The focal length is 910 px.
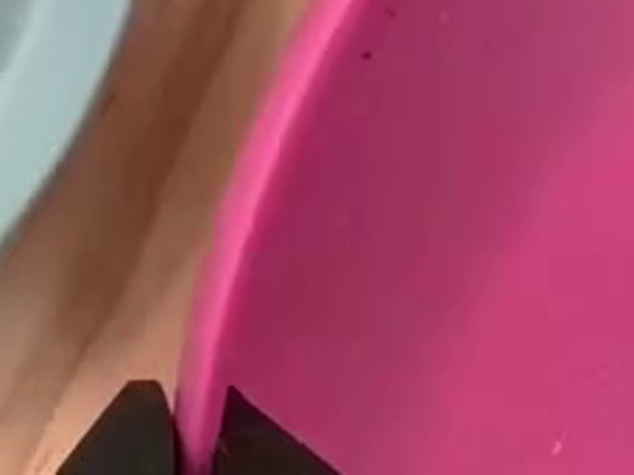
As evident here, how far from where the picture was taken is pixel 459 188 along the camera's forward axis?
0.437 feet

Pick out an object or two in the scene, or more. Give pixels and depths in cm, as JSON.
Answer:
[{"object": "magenta plate", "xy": [632, 180], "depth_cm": 15.6}]

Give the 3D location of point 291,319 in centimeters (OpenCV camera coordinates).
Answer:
(-0.3, 1.0, 11.3)

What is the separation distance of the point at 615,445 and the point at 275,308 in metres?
0.082

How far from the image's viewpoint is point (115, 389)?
0.160 meters

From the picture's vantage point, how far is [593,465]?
0.163 metres

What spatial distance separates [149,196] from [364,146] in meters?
0.050

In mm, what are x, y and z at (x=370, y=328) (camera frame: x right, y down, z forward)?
(6, 12, 125)

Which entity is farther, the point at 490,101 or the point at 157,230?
the point at 157,230

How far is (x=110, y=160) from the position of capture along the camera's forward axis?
14.9cm

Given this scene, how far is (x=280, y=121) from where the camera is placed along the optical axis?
9.0cm

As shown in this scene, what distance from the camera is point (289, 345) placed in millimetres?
114

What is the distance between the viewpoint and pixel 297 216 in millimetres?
111

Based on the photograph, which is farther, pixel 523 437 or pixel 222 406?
pixel 523 437

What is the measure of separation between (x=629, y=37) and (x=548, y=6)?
0.75 inches

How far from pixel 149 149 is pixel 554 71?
0.204 ft

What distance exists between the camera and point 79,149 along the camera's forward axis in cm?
14.6
